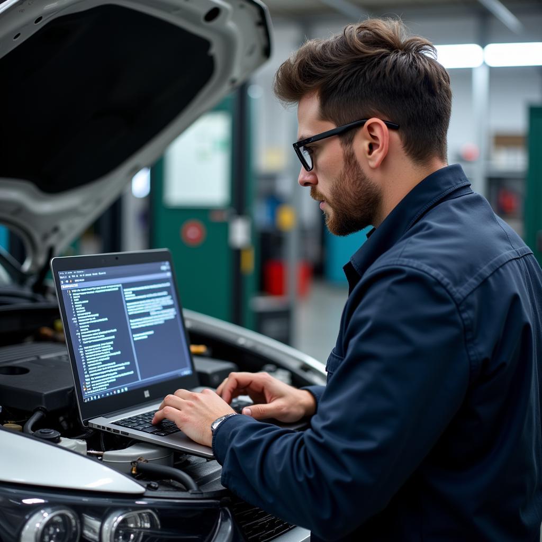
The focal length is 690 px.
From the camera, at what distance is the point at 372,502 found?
98cm

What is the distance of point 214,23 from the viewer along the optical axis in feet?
5.88

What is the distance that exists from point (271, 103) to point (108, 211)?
8301 millimetres

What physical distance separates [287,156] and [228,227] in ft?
20.1

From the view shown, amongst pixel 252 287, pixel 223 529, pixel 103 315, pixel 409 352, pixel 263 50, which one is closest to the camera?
pixel 409 352

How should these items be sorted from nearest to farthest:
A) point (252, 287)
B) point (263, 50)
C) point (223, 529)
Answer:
point (223, 529)
point (263, 50)
point (252, 287)

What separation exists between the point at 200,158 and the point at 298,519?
175 inches

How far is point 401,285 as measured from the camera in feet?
3.28

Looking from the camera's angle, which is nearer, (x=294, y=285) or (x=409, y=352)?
(x=409, y=352)

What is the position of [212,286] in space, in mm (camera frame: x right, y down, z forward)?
(-451, 121, 5305)

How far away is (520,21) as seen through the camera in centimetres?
961

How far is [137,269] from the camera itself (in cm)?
164

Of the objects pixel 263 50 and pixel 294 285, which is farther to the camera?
pixel 294 285

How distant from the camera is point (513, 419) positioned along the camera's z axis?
1.06 m

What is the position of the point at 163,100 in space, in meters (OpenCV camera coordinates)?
(-0.32, -0.52, 2.08)

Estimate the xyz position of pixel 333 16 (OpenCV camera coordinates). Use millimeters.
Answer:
(908, -3691, 9953)

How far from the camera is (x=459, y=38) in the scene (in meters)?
9.84

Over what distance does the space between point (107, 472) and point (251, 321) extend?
418cm

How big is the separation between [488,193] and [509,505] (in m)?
6.48

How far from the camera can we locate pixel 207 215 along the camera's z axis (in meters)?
5.28

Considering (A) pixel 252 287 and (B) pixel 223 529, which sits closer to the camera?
(B) pixel 223 529

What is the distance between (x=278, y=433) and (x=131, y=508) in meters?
0.27

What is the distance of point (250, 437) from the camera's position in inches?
43.7
